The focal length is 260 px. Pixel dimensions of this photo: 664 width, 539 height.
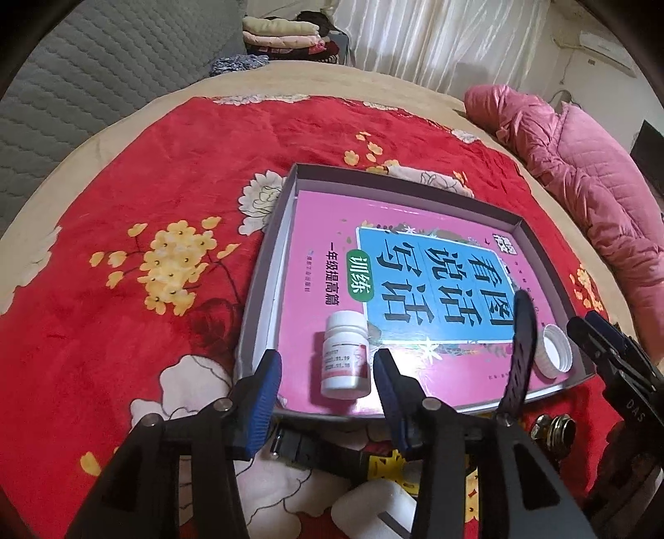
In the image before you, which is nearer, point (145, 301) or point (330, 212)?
point (145, 301)

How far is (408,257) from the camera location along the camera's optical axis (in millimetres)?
215

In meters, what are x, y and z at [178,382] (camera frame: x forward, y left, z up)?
(0.125, 0.089, -0.055)

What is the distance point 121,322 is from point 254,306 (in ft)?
0.36

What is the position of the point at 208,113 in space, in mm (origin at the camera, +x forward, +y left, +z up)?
(360, 230, 337)

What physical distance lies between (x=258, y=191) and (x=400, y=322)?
7.14 inches

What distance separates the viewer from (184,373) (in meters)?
0.13

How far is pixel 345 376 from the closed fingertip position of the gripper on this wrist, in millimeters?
15

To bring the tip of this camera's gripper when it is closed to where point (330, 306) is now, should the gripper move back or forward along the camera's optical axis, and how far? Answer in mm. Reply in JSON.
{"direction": "forward", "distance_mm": 45}

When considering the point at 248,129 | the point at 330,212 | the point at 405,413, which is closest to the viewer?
the point at 405,413

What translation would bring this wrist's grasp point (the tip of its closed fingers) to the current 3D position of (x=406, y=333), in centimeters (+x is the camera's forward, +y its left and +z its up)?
(4.1, -5.5, 0.4)

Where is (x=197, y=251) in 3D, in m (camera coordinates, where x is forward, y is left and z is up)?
(0.189, 0.108, 0.032)

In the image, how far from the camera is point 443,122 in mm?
608

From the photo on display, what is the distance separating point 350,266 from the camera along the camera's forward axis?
200mm

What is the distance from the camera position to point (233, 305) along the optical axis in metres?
0.16

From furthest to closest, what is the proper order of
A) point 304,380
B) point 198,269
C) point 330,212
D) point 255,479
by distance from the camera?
point 330,212, point 198,269, point 304,380, point 255,479

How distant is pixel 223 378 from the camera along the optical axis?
0.14 metres

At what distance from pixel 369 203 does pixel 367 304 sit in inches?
4.95

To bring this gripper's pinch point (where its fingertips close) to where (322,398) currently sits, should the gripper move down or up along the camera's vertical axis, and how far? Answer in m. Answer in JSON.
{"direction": "down", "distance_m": 0.028}

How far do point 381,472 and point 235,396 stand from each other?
99 millimetres

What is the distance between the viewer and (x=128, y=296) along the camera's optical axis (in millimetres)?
151

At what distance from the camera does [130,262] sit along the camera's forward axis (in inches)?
6.32

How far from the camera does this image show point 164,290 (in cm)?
16.5

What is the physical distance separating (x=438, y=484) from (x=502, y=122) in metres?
1.04

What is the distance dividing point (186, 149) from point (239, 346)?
0.32 metres

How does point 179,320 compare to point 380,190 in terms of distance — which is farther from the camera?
point 380,190
